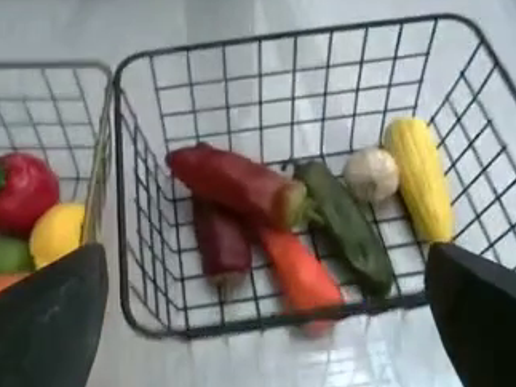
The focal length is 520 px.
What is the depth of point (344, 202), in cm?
42.1
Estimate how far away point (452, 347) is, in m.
0.096
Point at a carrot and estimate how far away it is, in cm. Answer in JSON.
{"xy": [301, 271], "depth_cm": 38.8}
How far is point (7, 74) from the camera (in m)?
0.569
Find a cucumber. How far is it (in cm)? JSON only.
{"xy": [344, 227], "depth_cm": 41.2}
